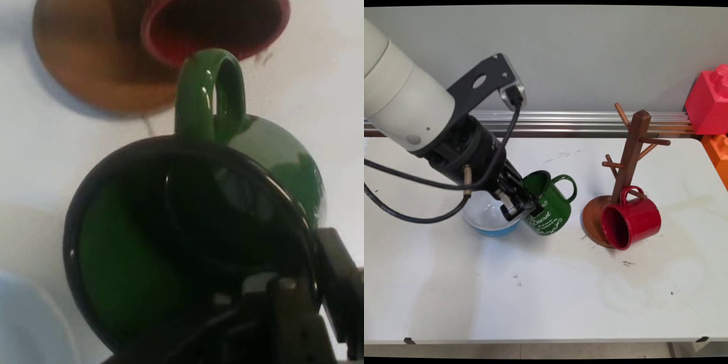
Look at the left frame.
Let me know the depth of point (136, 134). (in cm) -> 46.1
depth check: point (59, 320) beyond point (114, 81)? Answer yes or no. -> no
What distance is point (79, 145) from the camera at, in cm? -> 45.7
What's the depth to point (49, 34), in cm? -> 46.2
From this vantage point, how far off is point (121, 35), in cm? -> 45.4
Give me the depth of point (61, 0). (in cm) -> 46.9
